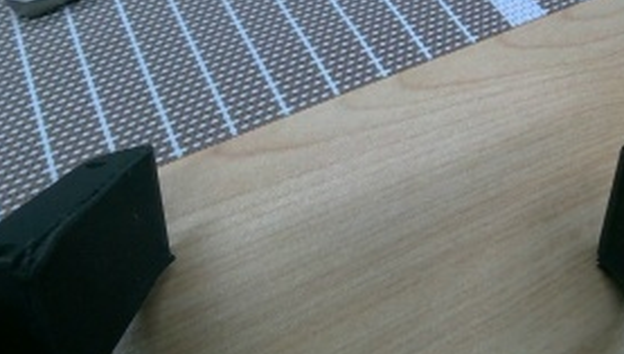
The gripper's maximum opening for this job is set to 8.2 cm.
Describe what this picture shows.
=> Two black gripper fingers are spread apart over a light wooden surface, with a dark woven mat with pale blue stripes beyond them and part of a grey object at the top left corner.
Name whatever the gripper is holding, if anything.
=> Nothing.
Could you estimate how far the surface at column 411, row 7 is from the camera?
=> Estimated at 0.13 m.
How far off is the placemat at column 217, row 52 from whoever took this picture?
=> Looks like 0.13 m.
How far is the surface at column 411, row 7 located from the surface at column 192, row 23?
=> approx 0.06 m
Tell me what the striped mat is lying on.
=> The striped mat is lying on a light wooden surface.
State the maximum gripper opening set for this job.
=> The maximum gripper opening is set to 8.2 cm.
